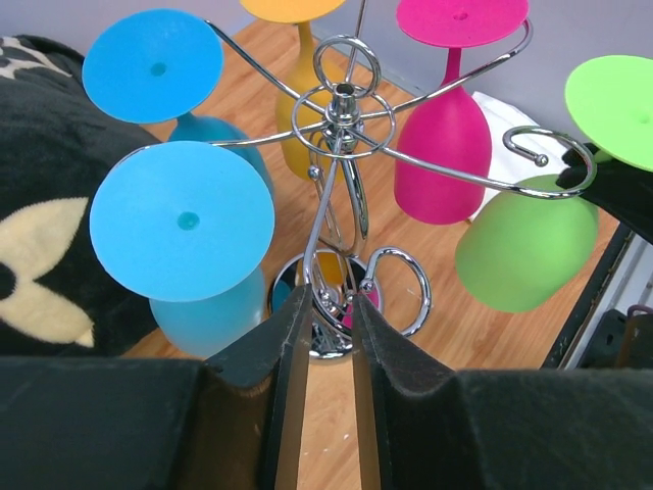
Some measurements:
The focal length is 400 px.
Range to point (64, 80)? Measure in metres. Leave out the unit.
0.439
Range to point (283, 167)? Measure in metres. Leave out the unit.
0.597
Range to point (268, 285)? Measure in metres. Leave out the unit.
0.506
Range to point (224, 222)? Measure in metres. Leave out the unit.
0.174
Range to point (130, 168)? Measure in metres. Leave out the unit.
0.178
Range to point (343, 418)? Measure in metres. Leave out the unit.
0.448
